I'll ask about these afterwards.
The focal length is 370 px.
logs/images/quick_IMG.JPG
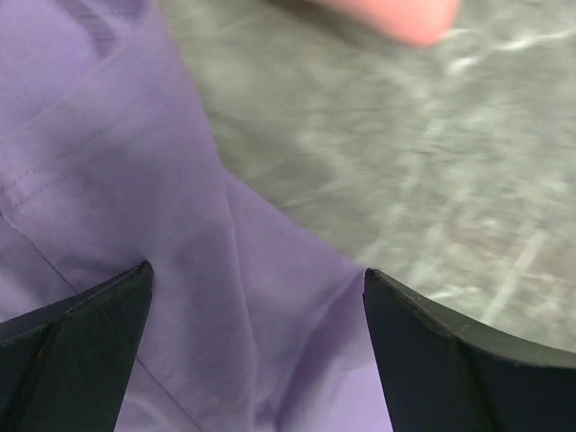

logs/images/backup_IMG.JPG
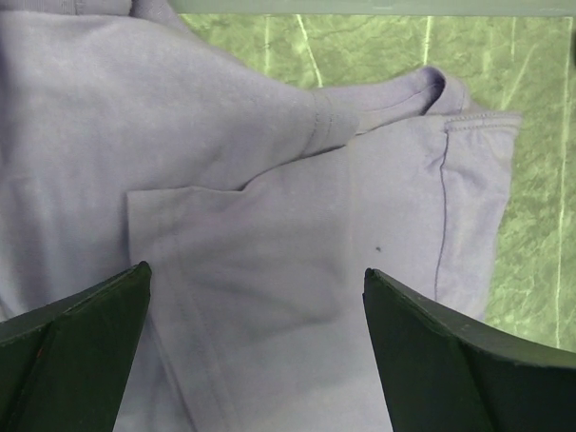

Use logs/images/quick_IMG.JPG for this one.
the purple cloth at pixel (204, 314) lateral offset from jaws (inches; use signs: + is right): -1
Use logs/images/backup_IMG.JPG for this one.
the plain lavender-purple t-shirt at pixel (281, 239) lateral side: right
